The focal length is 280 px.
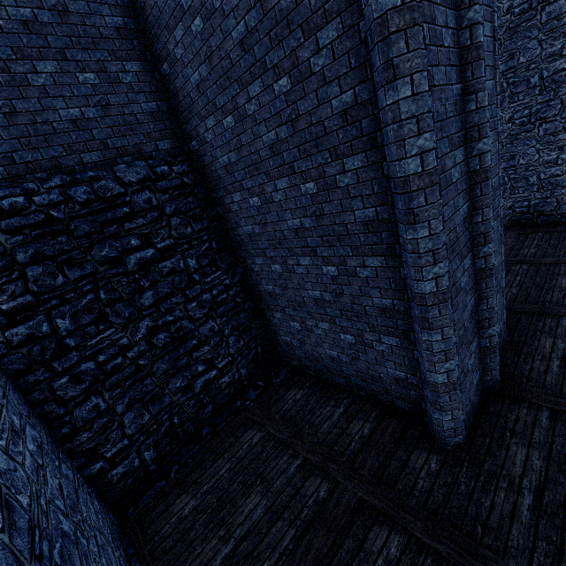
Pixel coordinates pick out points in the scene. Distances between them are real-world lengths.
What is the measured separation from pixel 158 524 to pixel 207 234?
5.66m

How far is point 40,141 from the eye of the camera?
490 centimetres

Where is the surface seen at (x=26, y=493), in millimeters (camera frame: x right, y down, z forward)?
(-2468, 2026, 2719)

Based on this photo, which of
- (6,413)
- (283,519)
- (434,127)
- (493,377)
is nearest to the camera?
(434,127)

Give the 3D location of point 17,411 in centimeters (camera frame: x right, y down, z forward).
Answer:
(-359, 174, 382)

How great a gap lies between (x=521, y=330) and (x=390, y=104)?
6.37 m

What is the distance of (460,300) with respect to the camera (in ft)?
13.3

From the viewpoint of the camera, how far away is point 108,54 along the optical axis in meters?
5.48

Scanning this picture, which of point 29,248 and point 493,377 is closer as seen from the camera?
point 29,248

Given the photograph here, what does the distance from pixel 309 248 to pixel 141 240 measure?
3.43 metres

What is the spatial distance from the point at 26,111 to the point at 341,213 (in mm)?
5553

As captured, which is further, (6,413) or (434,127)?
(6,413)

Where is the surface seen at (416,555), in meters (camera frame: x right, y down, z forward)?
(1.68, 3.45, 3.57)

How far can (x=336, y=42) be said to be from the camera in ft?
11.2

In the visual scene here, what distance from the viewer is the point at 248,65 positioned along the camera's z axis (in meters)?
4.43

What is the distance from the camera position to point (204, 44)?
4.86 m

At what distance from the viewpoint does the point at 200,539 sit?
14.8 feet

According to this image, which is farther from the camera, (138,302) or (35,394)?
(138,302)

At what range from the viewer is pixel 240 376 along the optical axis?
283 inches

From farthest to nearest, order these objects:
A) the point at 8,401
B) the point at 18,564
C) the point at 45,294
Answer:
the point at 45,294 > the point at 8,401 > the point at 18,564

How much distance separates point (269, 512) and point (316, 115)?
614 centimetres

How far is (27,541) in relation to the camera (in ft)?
7.50

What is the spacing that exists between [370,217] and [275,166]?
1977 mm
